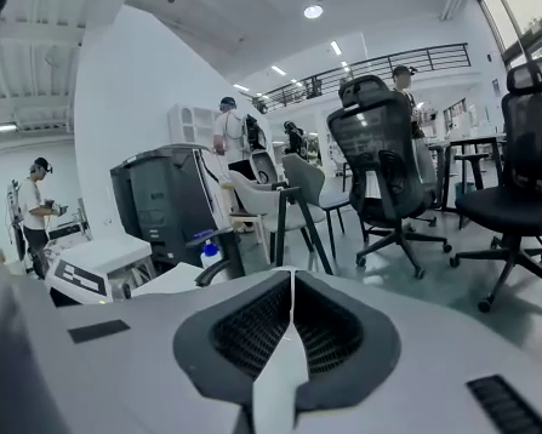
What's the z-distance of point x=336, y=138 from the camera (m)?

1.02m.

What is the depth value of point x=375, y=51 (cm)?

363cm.

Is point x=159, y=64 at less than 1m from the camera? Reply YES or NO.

NO.

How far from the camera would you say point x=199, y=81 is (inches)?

111in.

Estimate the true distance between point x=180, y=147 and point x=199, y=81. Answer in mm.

2571mm.

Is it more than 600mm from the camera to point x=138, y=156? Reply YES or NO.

YES.

